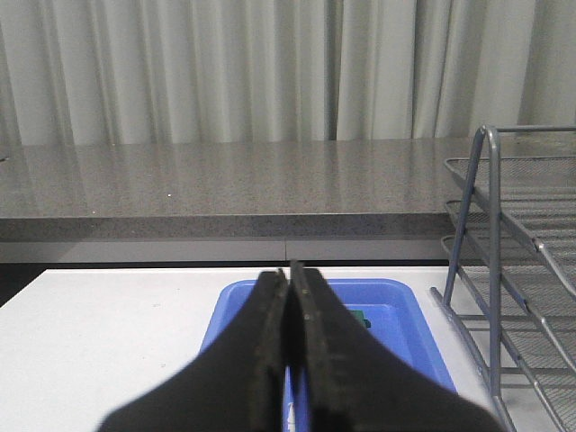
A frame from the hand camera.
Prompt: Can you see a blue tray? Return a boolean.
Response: true

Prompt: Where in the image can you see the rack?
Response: (504, 271)

